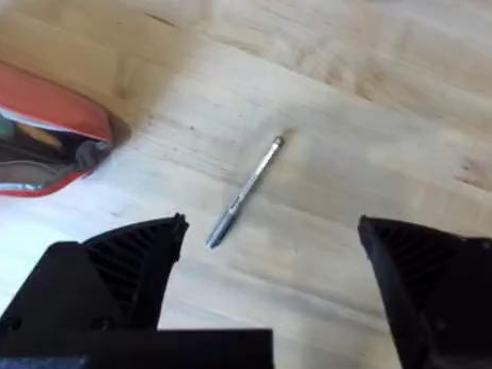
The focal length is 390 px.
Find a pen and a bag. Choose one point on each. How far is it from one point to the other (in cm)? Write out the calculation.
Pen: at (246, 192), depth: about 42.5 cm
Bag: at (14, 134), depth: about 36.4 cm
Offset across the image: about 22.0 cm
Depth offset = 42.5 - 36.4 = 6.1 cm
Total distance = sqrt(offset across the image^2 + depth offset^2) = sqrt(22.0^2 + 6.1^2) = 22.8 cm
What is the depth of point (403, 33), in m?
0.40
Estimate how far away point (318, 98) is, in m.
0.41
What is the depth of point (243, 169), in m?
0.42
